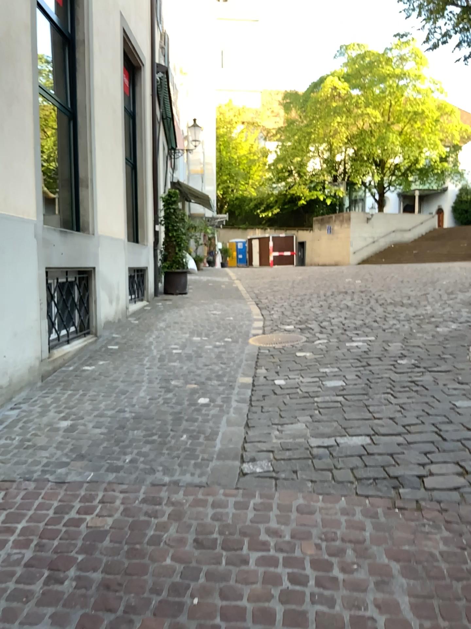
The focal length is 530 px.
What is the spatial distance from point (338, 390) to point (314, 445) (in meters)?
1.06

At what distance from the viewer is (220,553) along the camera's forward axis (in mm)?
2219

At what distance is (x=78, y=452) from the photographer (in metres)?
3.21

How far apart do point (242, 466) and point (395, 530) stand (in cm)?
94

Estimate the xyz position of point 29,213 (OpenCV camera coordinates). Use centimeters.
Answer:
(-166, -76, 425)

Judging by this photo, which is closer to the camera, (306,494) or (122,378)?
(306,494)

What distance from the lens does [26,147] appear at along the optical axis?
13.6 feet

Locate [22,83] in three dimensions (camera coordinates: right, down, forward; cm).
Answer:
(-163, -172, 403)

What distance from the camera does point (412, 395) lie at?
13.5 feet

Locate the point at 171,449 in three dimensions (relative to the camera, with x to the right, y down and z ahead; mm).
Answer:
(-389, 879, 3258)

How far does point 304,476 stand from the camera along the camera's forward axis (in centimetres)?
290

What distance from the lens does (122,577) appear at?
207 centimetres

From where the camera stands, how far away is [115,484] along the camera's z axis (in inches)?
111

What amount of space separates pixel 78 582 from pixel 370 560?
117cm

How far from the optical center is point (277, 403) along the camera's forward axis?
4.07 meters

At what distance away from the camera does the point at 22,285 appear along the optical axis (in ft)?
14.0

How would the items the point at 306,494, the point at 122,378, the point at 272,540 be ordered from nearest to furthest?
1. the point at 272,540
2. the point at 306,494
3. the point at 122,378

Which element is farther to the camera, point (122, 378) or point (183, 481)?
point (122, 378)

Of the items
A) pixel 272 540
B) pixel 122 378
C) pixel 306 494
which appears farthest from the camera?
pixel 122 378

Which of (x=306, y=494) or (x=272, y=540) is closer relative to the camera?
(x=272, y=540)

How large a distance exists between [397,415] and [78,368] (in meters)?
2.90

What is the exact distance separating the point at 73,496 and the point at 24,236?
2361mm

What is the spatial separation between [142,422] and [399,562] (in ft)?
6.72
